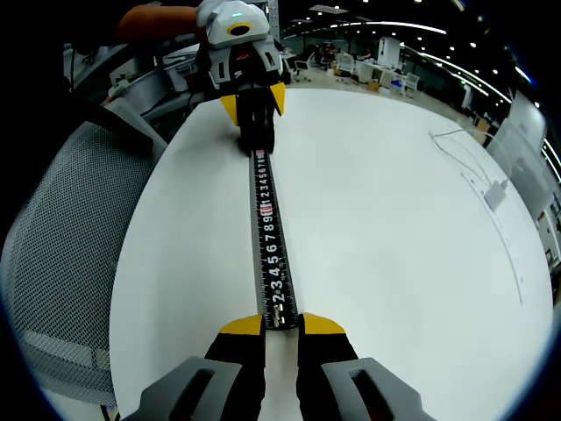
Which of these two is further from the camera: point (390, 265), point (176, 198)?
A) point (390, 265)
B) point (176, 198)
B
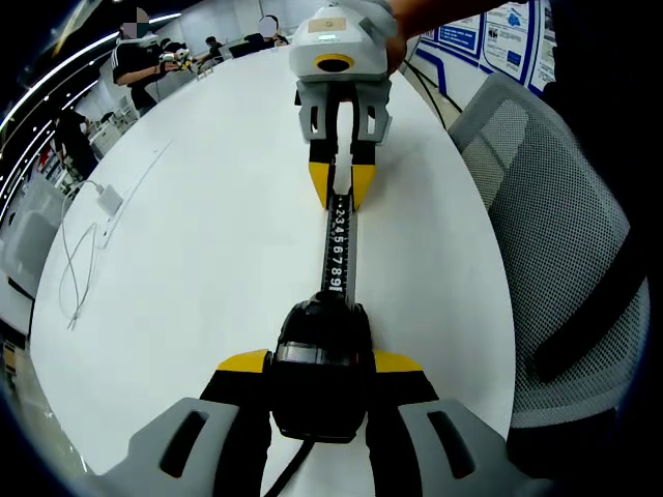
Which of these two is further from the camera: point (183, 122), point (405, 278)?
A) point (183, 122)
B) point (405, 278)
A
